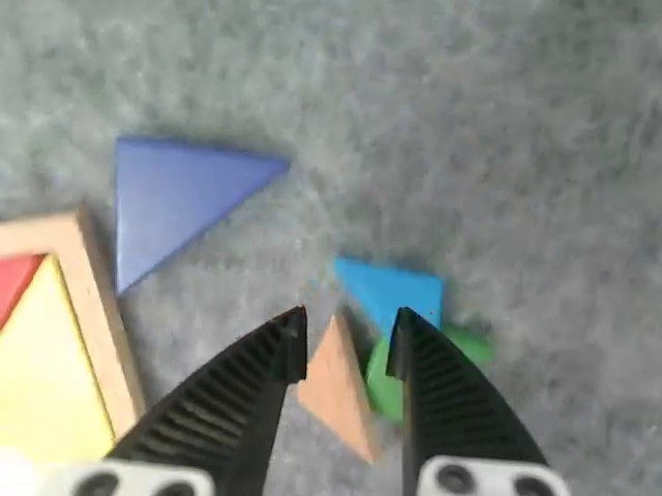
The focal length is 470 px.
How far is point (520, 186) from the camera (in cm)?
14.4
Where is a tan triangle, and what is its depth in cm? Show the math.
Location: (336, 388)
Edge pixels: (299, 403), (364, 385)
Size in the image = sqrt((364 - 299)^2 + (403 - 385)^2) = 67 px
Real size: about 2.3 cm
Depth = focal length * real size / size in the image = 470 * 2.3 / 67 = 16.1 cm
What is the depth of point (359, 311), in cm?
15.5
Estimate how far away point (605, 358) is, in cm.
16.0
